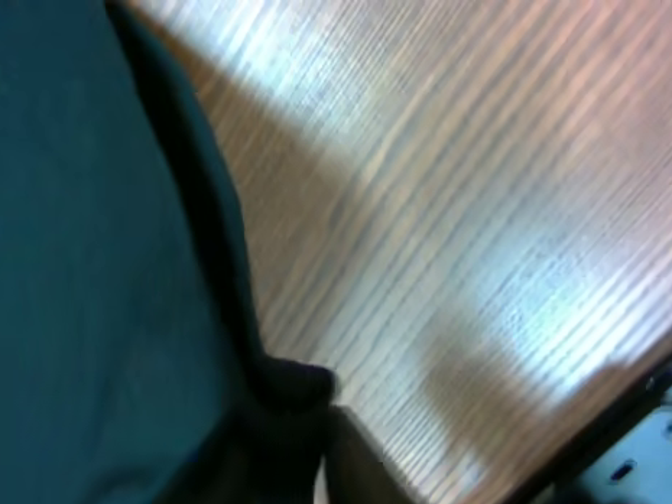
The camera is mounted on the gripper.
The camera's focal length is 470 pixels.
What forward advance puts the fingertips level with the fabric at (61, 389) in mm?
155 millimeters

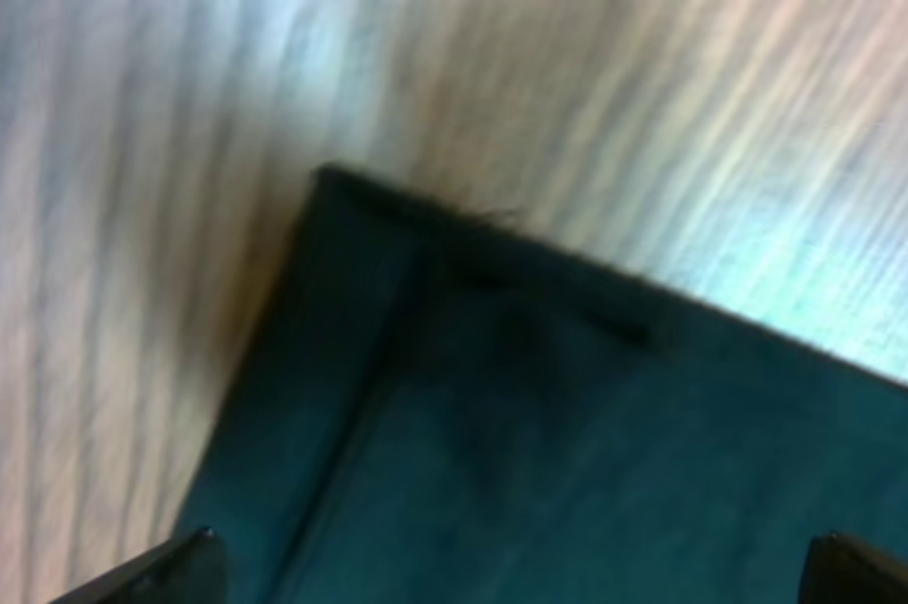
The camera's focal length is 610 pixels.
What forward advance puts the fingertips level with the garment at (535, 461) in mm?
72 millimeters

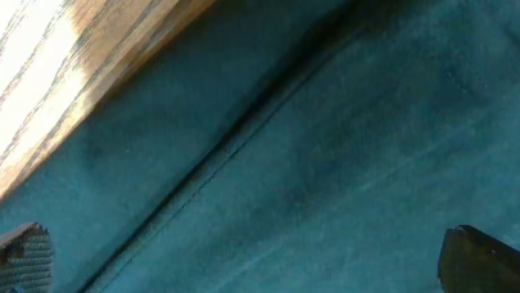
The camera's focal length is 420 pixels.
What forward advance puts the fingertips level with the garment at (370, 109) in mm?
68 millimeters

